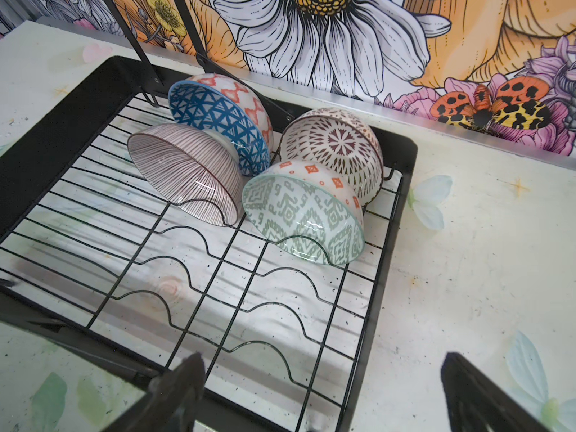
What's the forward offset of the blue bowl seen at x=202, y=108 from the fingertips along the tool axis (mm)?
219 millimetres
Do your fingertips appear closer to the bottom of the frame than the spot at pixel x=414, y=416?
no
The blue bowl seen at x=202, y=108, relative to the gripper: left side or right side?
left
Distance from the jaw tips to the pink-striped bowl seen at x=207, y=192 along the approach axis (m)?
0.218 metres
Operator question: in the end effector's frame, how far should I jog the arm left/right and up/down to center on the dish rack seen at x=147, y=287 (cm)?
left by 19.1 centimetres and down by 8.4 centimetres
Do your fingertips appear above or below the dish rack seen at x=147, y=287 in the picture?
below
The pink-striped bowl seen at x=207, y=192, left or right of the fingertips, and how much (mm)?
left by 137 millimetres
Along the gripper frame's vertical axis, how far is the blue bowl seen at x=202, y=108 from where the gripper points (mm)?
up by 79 millimetres
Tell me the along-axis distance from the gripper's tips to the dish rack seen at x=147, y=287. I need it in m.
0.150 metres
